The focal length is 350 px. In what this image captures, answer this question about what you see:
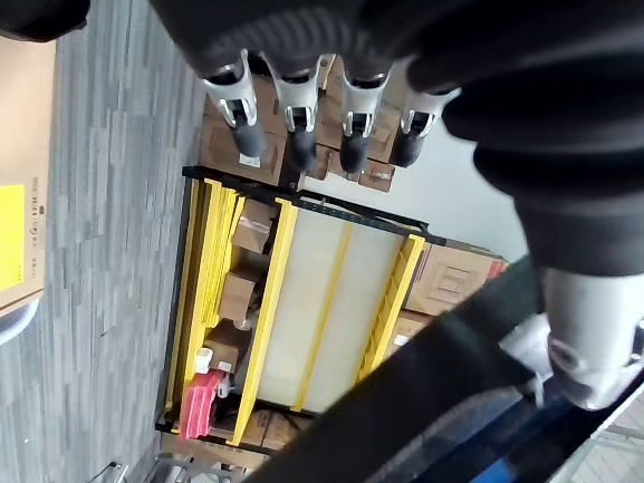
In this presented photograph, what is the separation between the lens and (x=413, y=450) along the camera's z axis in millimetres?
106

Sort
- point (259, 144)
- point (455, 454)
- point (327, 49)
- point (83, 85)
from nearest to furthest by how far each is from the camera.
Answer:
point (327, 49) < point (455, 454) < point (259, 144) < point (83, 85)

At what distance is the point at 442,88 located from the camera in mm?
76

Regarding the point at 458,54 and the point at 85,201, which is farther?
the point at 85,201

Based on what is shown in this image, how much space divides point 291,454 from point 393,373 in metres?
0.045

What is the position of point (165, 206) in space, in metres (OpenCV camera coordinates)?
(-0.762, -0.165, 1.755)

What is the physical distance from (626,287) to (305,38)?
0.268ft

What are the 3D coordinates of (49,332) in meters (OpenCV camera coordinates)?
(-0.921, 0.312, 1.189)

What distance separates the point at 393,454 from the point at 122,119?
1498 millimetres

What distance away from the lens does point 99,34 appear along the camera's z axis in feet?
3.703

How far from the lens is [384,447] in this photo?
0.107 m

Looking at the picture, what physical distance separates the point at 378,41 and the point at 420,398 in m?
0.103

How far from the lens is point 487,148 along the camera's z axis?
71 millimetres

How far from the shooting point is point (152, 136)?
1519 millimetres

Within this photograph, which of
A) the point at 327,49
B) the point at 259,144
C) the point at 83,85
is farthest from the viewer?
the point at 83,85

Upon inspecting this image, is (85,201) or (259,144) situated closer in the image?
(259,144)

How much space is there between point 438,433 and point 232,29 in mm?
121

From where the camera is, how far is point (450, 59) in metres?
0.064

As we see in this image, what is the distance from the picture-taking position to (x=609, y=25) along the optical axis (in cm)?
4.7

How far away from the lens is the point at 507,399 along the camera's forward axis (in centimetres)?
11.3

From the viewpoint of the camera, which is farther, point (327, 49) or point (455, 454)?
point (455, 454)

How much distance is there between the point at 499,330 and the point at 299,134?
129 millimetres

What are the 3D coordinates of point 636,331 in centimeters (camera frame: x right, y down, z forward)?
(8.9, 2.6, 9.5)
